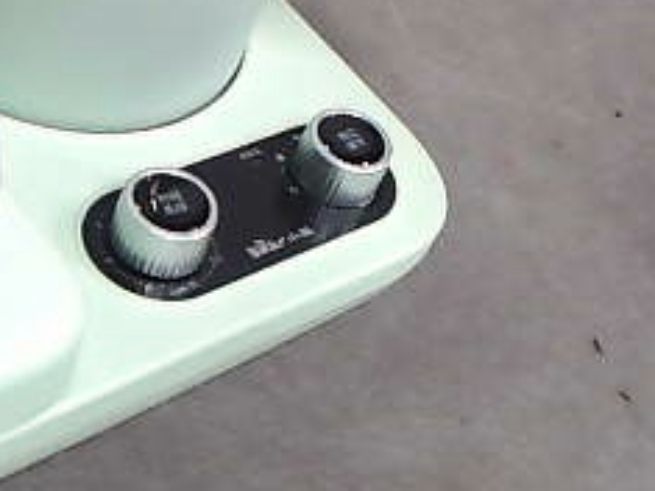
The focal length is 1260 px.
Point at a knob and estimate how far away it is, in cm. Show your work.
Position in the image: (165, 216)
Edges: (164, 171), (164, 277)
Apparent size = 277 - 171 = 106 px
True size ≈ 3.6 cm
Distance = focal length × true size / apparent size = 1260 × 3.6 / 106 = 42.8 cm
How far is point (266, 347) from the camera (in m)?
0.441
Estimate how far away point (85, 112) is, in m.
0.441
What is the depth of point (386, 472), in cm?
47.1
